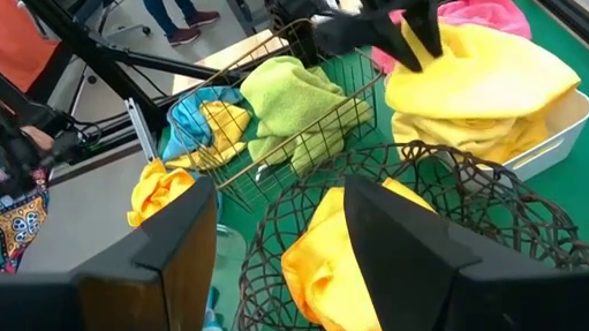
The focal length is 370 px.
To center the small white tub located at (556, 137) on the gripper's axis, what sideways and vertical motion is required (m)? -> right by 0.304 m / down by 0.079 m
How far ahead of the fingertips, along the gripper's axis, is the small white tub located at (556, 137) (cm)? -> 25.0 cm
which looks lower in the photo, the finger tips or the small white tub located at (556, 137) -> the finger tips
